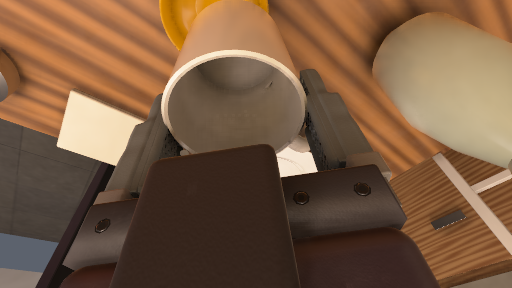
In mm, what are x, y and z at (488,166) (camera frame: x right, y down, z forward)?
(1079, 104, 1096)

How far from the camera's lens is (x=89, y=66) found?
336 mm

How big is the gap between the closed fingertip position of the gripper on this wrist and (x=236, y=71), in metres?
0.048

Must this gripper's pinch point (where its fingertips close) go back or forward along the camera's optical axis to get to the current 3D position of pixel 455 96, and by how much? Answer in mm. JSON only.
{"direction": "forward", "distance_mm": 58}

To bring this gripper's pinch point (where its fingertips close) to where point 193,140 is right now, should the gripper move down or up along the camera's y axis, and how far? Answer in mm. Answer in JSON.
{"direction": "down", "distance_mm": 27}

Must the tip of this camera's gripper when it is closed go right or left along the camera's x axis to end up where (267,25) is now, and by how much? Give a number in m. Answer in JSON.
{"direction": "right", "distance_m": 0.018}

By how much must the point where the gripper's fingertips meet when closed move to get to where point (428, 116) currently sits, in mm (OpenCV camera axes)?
(185, 1, 83)

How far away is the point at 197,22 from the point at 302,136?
0.337 feet

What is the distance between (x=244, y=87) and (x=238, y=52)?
0.105 metres

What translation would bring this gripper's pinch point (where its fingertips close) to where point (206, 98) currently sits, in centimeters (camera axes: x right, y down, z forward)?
(-2.7, -0.6, 2.5)

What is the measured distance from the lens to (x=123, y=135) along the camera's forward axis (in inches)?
16.26

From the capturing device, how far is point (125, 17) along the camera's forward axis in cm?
29.6

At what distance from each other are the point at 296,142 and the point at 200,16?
101 mm

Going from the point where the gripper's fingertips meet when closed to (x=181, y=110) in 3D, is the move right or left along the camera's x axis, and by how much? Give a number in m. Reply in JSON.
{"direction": "left", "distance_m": 0.034}

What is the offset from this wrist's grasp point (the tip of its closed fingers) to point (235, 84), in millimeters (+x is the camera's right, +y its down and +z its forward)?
(-6, -21, 45)

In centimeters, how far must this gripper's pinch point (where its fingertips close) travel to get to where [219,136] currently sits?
2.9

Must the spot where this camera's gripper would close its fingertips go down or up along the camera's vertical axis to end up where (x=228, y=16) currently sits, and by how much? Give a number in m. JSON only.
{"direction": "up", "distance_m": 0.041}

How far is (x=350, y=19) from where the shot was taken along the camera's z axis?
316 millimetres

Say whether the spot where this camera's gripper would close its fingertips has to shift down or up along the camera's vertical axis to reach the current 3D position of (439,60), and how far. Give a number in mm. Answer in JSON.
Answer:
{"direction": "up", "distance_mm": 52}

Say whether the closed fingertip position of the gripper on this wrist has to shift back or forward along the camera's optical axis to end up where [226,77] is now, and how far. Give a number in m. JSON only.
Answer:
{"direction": "forward", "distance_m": 0.040}
